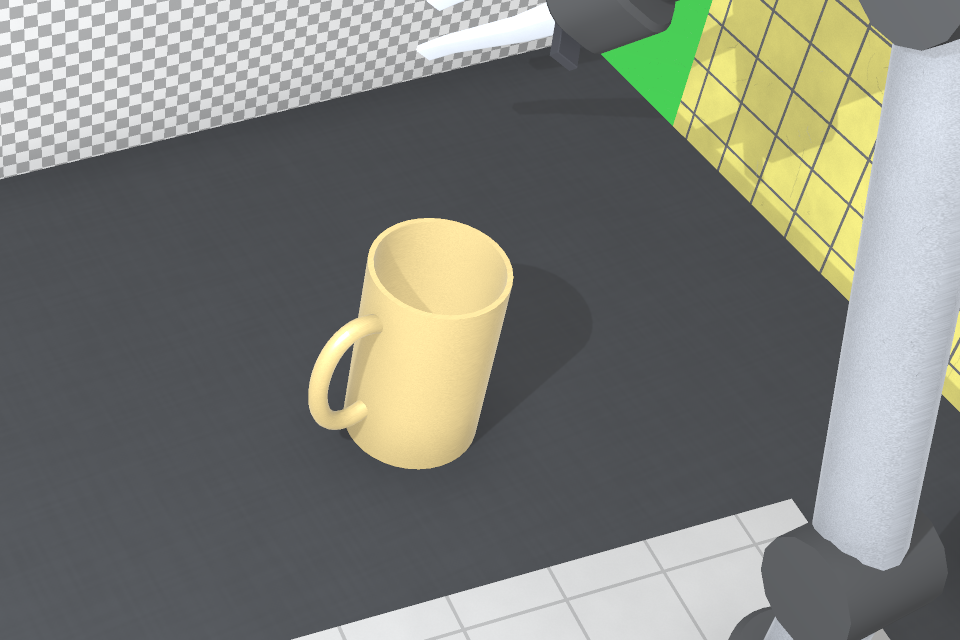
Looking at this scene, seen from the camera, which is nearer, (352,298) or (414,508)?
(414,508)

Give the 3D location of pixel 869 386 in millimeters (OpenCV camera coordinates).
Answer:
(157, 27, 648)

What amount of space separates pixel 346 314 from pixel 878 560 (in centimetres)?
36.9

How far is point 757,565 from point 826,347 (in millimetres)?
187

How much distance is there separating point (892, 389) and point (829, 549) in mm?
87

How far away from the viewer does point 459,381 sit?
82.5 cm

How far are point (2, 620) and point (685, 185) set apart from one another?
1.763ft

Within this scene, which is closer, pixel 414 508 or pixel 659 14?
pixel 659 14

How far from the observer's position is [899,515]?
2.232 feet

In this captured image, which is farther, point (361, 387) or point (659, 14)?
point (361, 387)

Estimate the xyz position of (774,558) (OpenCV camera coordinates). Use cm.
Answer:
(13.1, 10.6, 71.8)

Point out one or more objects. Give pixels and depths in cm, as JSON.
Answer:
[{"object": "mug", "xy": [417, 352], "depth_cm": 80.5}]

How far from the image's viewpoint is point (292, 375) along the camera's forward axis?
35.45 inches

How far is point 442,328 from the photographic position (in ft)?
2.598

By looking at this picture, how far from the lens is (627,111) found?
1.129 m

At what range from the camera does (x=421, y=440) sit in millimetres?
851

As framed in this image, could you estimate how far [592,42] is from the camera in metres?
0.802

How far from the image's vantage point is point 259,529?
822 mm
